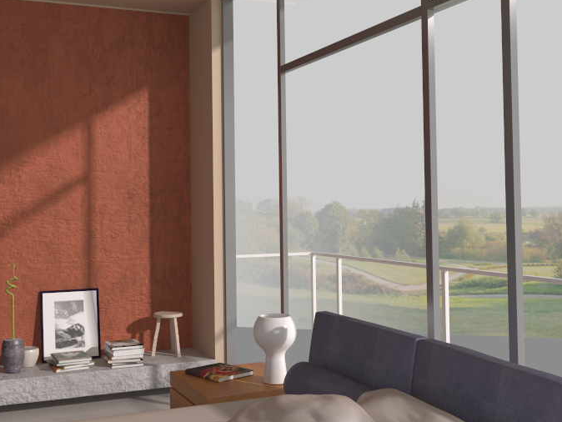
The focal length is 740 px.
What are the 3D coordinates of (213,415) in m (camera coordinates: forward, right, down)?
(3.22, -0.29, 0.88)

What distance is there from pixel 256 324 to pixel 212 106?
2529mm

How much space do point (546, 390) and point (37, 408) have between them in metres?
4.24

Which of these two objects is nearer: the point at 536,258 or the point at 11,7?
the point at 11,7

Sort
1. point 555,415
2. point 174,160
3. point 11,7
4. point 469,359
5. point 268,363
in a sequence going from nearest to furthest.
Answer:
point 555,415 < point 469,359 < point 268,363 < point 11,7 < point 174,160

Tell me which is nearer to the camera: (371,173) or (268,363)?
(268,363)

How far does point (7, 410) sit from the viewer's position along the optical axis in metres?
5.42

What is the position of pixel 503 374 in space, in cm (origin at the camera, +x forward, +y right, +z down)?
(242, 71, 52)

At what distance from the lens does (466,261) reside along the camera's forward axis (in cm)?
2182

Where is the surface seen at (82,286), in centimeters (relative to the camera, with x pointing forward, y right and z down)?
(599, -162, 61)

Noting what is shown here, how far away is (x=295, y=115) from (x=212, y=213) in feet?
57.4

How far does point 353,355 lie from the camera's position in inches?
127

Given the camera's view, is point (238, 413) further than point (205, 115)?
No

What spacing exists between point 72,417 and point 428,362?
10.9ft

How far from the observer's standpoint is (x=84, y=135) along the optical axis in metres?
6.00

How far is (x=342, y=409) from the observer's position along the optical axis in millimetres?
2524

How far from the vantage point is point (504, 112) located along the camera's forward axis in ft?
9.95

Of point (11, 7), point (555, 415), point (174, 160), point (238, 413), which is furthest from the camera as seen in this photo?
point (174, 160)

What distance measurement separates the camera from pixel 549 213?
69.6 ft

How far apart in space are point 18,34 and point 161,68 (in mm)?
1183

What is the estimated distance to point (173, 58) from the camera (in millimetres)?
6306

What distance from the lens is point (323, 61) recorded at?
899 inches

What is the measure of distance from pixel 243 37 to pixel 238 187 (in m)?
4.79
